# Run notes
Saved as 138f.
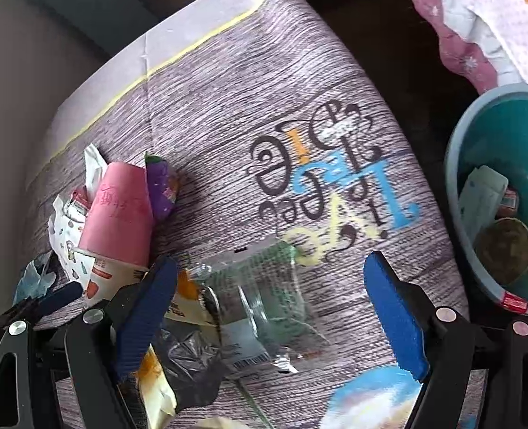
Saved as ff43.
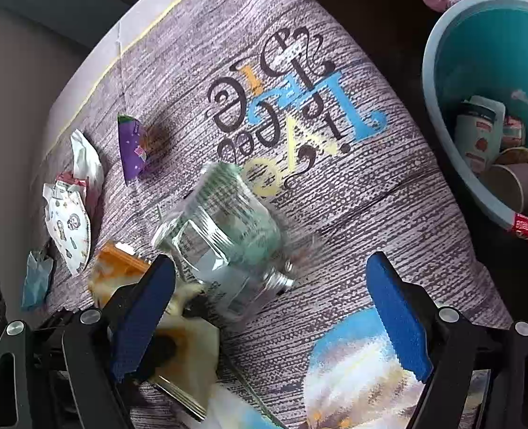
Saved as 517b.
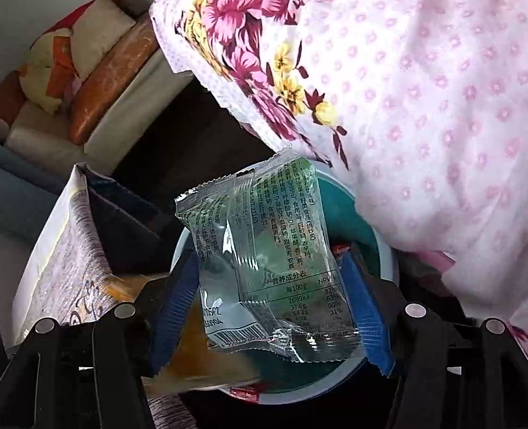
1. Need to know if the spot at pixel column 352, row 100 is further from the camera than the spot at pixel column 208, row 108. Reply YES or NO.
NO.
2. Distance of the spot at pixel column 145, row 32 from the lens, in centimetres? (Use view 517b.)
96 cm.
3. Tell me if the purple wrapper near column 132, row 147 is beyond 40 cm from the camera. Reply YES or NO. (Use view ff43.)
NO.
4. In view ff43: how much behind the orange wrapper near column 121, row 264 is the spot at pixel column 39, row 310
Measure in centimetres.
21 cm.
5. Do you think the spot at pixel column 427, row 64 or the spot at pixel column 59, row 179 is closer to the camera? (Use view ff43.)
The spot at pixel column 427, row 64.
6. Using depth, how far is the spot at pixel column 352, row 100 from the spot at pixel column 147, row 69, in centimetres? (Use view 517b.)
109 cm.
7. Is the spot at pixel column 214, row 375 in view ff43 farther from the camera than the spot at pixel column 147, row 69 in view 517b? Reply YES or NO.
NO.
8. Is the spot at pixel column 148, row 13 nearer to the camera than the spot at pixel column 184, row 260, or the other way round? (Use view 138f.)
The spot at pixel column 184, row 260.
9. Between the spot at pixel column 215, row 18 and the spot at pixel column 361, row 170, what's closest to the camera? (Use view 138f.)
The spot at pixel column 361, row 170.
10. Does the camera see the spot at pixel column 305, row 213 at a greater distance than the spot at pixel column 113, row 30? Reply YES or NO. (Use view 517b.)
NO.
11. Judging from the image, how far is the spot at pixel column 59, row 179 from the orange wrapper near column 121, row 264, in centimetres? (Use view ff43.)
21 cm.
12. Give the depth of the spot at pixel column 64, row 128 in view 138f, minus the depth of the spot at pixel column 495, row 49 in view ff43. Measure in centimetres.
21 cm.
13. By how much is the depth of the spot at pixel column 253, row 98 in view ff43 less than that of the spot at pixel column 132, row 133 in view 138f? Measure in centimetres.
12 cm.
